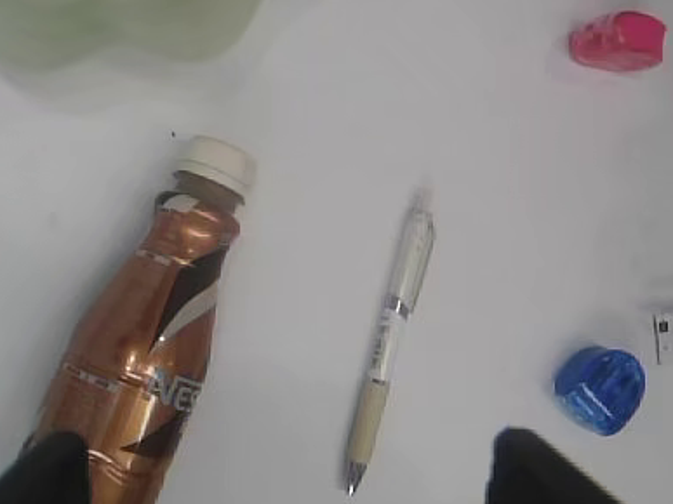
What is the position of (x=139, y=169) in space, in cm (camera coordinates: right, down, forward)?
(-8.8, -3.7, 37.9)

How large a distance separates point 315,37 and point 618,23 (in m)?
0.141

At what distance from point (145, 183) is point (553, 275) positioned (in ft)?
0.684

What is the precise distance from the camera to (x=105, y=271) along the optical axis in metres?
0.373

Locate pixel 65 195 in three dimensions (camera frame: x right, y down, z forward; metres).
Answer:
(-0.119, -0.025, 0.369)

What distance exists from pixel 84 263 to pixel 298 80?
13.0cm

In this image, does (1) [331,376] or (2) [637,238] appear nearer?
(1) [331,376]

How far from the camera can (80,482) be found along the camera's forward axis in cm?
11.0

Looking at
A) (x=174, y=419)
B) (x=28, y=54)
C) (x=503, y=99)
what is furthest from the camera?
(x=503, y=99)

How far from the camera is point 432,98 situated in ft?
1.385

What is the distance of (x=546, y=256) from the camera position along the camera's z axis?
0.440 m

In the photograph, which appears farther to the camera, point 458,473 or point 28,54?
point 458,473

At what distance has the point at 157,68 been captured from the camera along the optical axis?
1.254 feet

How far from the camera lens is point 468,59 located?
428 mm

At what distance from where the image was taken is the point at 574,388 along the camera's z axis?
428 mm

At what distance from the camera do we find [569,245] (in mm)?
444

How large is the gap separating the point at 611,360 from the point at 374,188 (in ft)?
0.471

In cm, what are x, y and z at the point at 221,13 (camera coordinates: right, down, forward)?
(-4.9, -10.2, 36.4)

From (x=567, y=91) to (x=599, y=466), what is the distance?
191 mm

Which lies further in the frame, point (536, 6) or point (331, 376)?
point (536, 6)

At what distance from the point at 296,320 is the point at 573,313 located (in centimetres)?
14.5

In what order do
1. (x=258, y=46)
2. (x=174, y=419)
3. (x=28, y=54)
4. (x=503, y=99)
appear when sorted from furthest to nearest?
1. (x=503, y=99)
2. (x=258, y=46)
3. (x=28, y=54)
4. (x=174, y=419)

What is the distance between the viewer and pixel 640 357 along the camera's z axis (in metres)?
0.455
